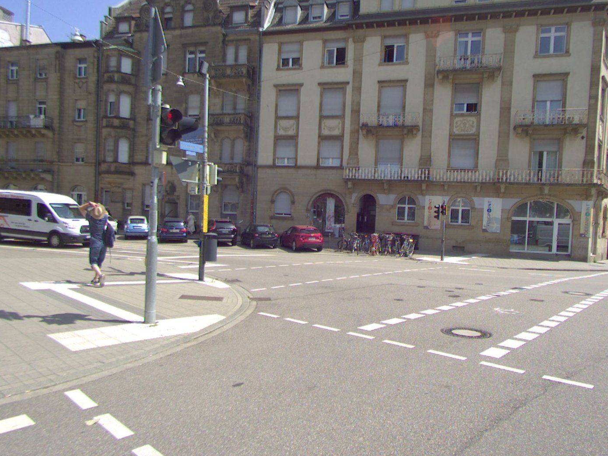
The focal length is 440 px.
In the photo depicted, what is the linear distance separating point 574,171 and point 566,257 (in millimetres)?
5162

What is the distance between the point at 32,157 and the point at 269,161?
74.4ft

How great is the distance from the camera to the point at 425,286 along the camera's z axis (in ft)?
39.6

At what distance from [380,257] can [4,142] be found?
36.9m

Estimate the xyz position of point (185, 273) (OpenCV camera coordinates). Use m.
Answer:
(-3.62, 1.33, 13.42)

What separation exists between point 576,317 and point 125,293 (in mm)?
8890

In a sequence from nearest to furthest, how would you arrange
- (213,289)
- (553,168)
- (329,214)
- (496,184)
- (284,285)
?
(213,289) → (284,285) → (553,168) → (496,184) → (329,214)

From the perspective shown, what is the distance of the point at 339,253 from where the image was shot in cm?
2569

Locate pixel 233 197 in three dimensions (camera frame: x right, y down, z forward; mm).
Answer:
(-5505, -2297, 34453)

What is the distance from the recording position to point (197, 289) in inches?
410

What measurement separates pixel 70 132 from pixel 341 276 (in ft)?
113

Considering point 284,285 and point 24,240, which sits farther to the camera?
point 24,240

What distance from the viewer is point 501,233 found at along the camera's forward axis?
28276mm

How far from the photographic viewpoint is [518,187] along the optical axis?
2799cm

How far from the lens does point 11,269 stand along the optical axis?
11.1 m

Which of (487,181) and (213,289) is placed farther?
(487,181)

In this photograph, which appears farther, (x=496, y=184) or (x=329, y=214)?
(x=329, y=214)

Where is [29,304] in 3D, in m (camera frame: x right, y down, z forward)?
(-4.59, 1.24, 7.41)

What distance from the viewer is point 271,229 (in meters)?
27.1

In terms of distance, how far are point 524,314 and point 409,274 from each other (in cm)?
687

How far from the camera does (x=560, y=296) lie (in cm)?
1078

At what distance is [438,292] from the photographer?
1094 centimetres

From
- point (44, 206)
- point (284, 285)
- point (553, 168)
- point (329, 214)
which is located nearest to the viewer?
point (284, 285)
